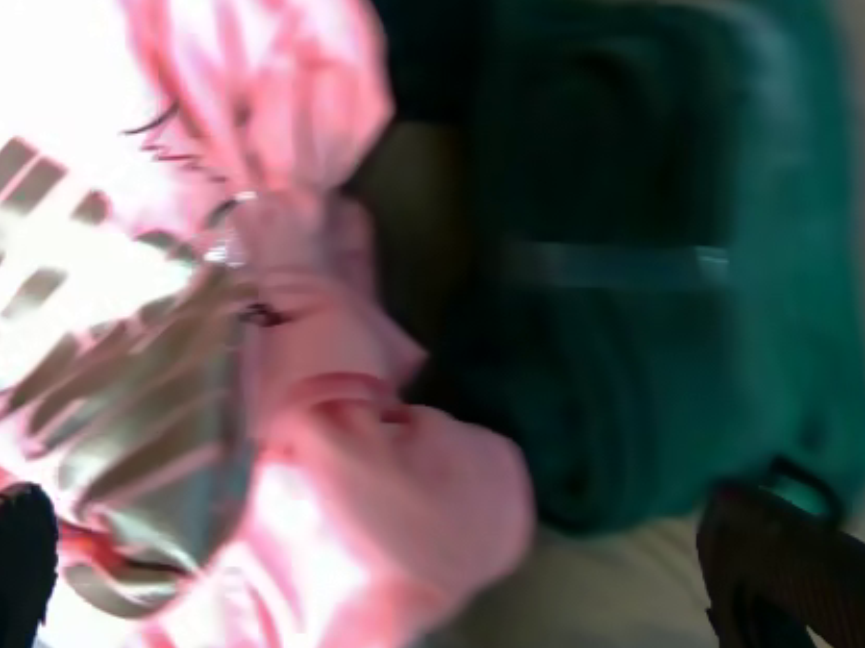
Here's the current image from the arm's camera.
The gap from the gripper tips to the green cloth at column 657, row 346 is around 126 mm.
Looking down the gripper's axis, the fingertips are behind the pink garment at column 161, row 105 by 108 mm.
The in-plane displacement between the gripper axis and the pink garment amounts to 52 mm to the left and 34 mm up.
